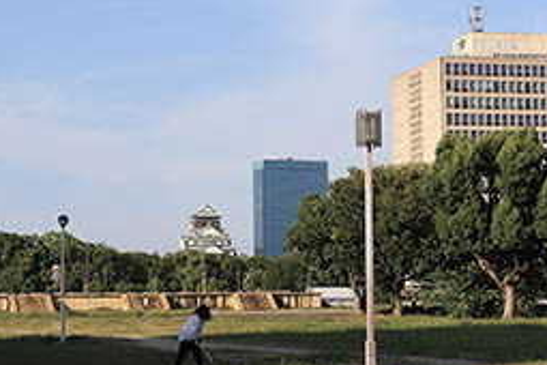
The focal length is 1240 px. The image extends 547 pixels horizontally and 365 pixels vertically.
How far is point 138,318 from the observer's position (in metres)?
73.2

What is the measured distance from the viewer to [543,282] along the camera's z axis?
245ft

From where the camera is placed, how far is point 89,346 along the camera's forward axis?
1616 inches

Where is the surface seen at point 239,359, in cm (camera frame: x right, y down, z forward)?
(-90, 466, 3303)

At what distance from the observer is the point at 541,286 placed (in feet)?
246

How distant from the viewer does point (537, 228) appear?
69.6 m

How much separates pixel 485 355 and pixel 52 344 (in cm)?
1590

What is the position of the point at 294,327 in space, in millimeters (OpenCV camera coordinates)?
(1026, 6870, 59358)

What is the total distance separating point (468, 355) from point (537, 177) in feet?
127

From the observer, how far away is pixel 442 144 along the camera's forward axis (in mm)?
74903

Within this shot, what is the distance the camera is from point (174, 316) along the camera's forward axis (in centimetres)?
7695

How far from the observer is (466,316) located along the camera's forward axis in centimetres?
7359

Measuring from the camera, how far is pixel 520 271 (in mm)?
72881

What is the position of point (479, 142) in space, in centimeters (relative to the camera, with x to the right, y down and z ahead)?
(1224, -236, 7369)
